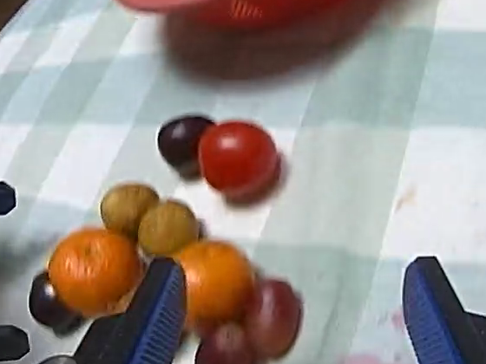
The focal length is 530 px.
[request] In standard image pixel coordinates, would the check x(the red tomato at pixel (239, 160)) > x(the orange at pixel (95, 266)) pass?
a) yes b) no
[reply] a)
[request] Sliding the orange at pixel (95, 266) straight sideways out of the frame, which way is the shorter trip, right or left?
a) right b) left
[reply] b)
